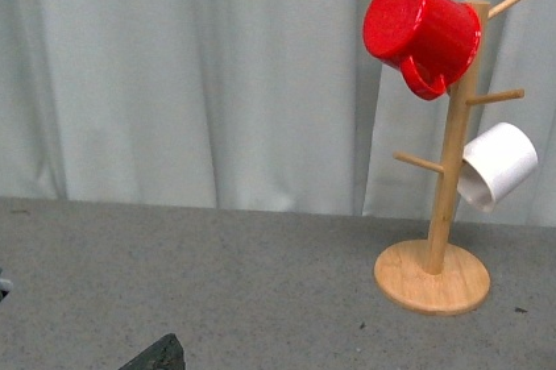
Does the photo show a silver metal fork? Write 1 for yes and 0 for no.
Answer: 0
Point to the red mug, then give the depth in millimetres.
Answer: column 419, row 29, 386 mm
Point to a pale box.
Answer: No pale box in view, so I can't say.
